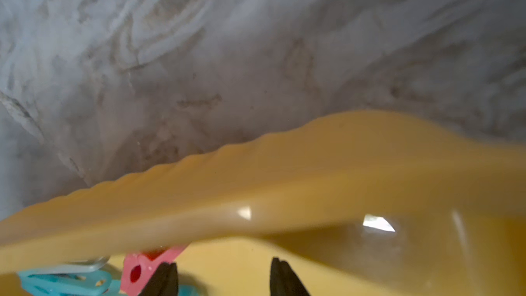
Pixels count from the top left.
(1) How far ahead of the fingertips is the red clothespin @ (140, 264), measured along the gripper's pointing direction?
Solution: 1.6 centimeters
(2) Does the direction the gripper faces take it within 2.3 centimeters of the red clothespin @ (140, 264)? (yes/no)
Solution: no
